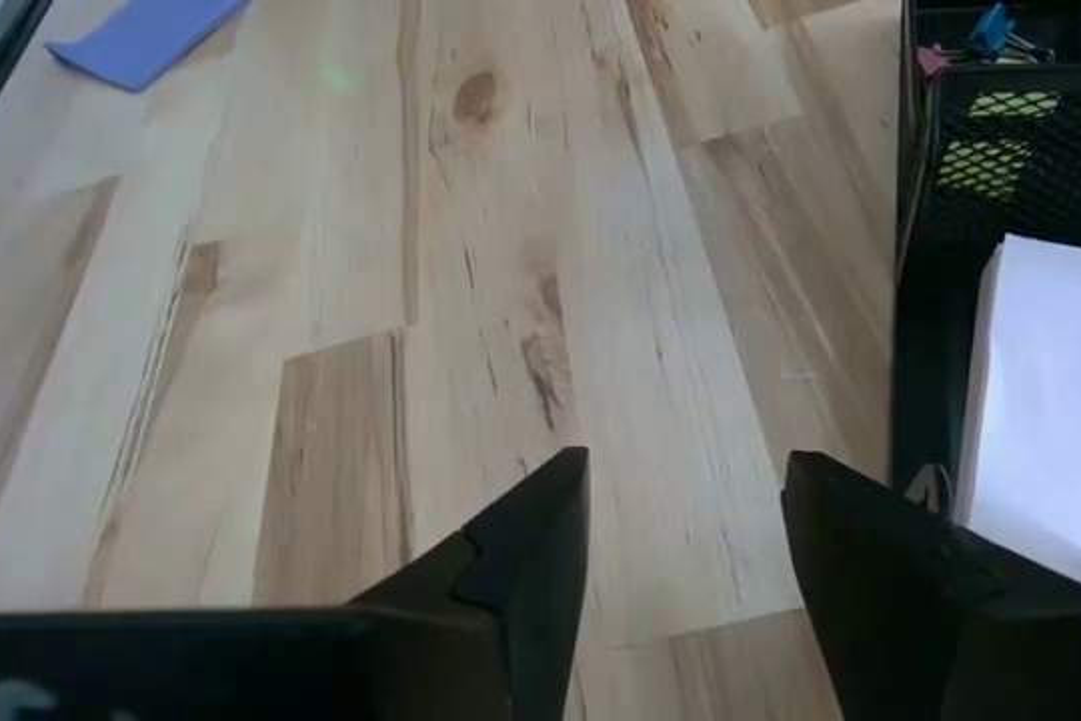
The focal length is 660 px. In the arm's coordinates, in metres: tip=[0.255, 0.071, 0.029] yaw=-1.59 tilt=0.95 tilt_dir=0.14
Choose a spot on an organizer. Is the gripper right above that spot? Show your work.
Organizer: pixel (1063, 163)
Where the gripper would land: (723, 551)
Offset right in the picture ≈ 0.080 m
Offset up in the picture ≈ 0.065 m
Picture right, in the arm's axes = (cos(yaw), sin(yaw)) = (cos(-1.59), sin(-1.59)) = (-0.019, -1.000)
Picture up, in the arm's axes = (-sin(yaw), cos(yaw)) = (1.000, -0.019)
Move = offset right × picture right + offset up × picture up = 0.080 × (-0.019, -1.000) + 0.065 × (1.000, -0.019) = (0.063, -0.081) m
New position = tip + move = (0.255, 0.071) + (0.063, -0.081) = (0.318, -0.010) m
Length of the move = √(0.063² + (-0.081)²) = 0.103 m
Lined up (within 0.02 m)? 0.103 ≥ 0.02, so no
